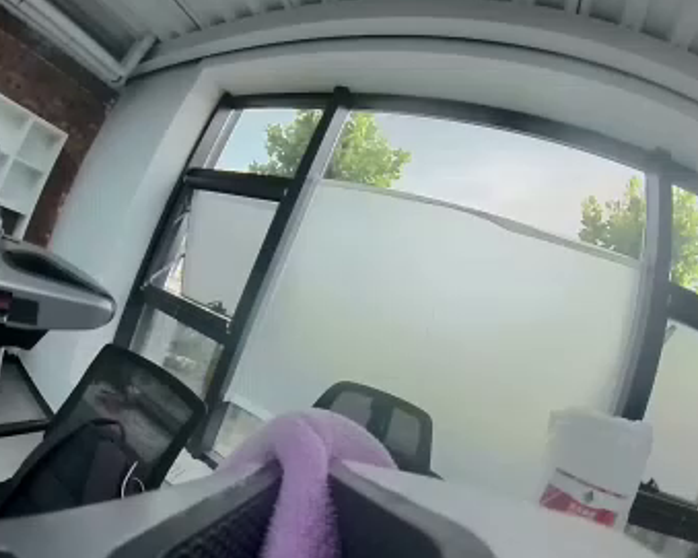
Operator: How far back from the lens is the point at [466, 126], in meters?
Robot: 1.56 metres, roughly.
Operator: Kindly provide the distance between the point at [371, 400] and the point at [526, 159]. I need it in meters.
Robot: My estimate is 1.36 metres.
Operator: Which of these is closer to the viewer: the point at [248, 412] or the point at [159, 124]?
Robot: The point at [248, 412] is in front.
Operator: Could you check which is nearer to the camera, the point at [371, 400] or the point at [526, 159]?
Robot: The point at [371, 400] is in front.
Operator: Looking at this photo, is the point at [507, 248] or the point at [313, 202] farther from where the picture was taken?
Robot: Farther: the point at [313, 202]
